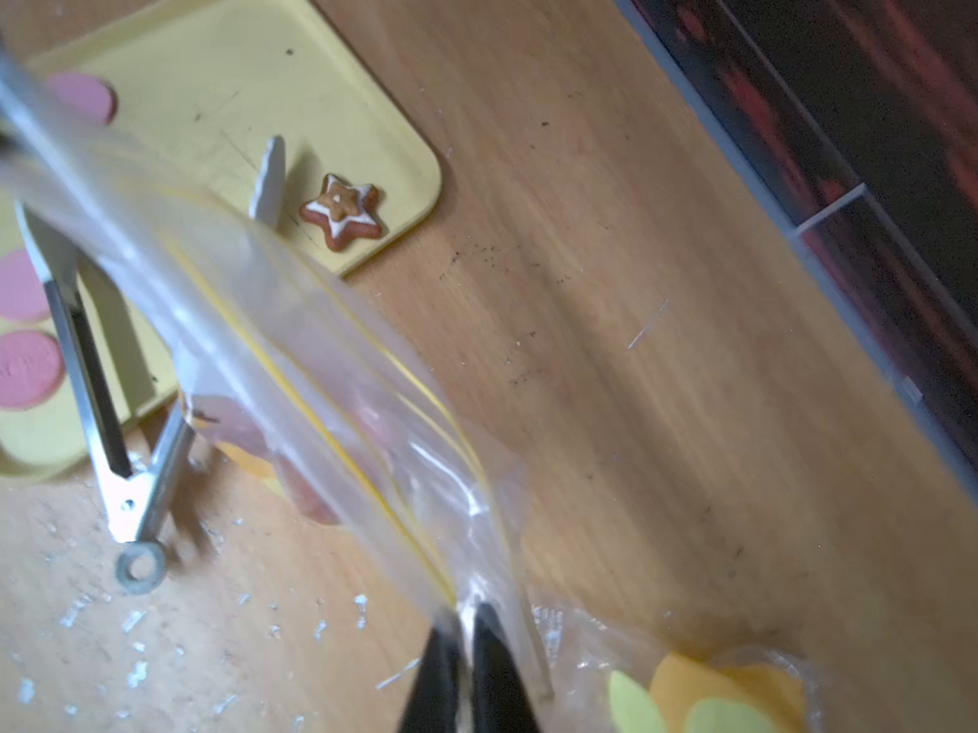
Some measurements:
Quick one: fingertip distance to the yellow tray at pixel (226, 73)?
36.2 cm
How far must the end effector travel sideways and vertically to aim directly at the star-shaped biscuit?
Left 7.4 cm; up 5.8 cm
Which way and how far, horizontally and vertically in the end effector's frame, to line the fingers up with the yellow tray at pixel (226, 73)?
Left 16.3 cm; up 13.3 cm
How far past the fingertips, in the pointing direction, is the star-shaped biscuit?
22.8 cm
